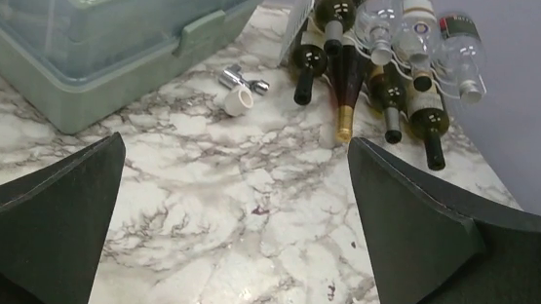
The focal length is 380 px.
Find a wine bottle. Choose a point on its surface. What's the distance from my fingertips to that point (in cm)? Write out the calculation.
Where the fingertips would meet: at (235, 144), depth ≈ 14.9 cm
Wine bottle: at (428, 118), depth ≈ 73.1 cm
Forward = object depth - fingertip depth = 73.1 - 14.9 = 58.2 cm
Right of the fingertips ≈ 34.5 cm
Down from the fingertips ≈ 2.3 cm
Straight-line distance = √(forward² + right² + down²) = √(58.2² + 34.5² + 2.3²) = 67.7 cm
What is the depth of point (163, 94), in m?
0.595
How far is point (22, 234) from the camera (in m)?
0.084
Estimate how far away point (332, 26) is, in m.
0.623
